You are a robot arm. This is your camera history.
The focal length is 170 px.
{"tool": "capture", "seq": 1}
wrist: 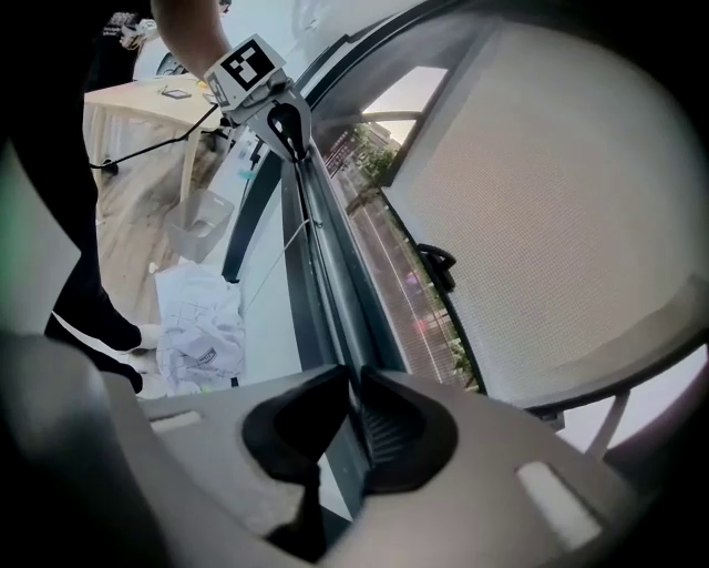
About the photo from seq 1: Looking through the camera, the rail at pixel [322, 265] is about 142 mm away.
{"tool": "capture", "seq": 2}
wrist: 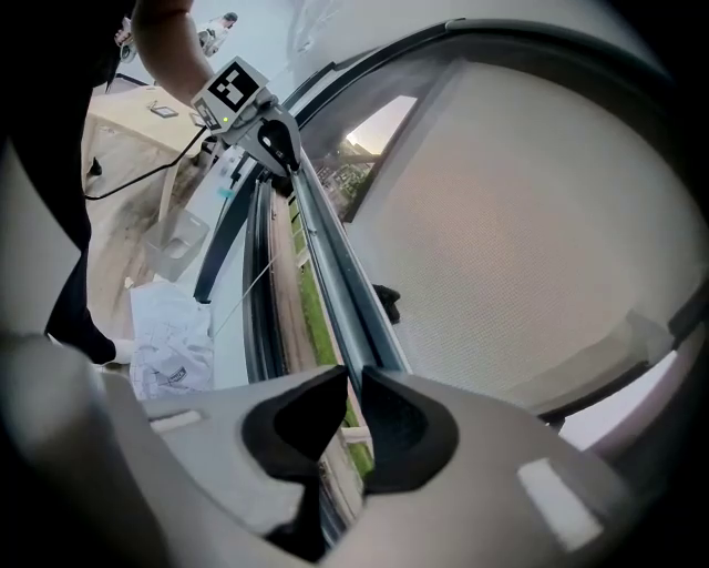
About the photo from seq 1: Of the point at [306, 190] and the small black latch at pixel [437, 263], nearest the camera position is the point at [306, 190].
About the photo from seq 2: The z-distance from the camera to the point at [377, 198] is 555 mm.
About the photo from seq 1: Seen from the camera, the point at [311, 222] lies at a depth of 157 mm.
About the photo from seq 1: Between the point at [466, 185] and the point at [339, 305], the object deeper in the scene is the point at [466, 185].
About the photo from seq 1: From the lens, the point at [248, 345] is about 617 mm away.
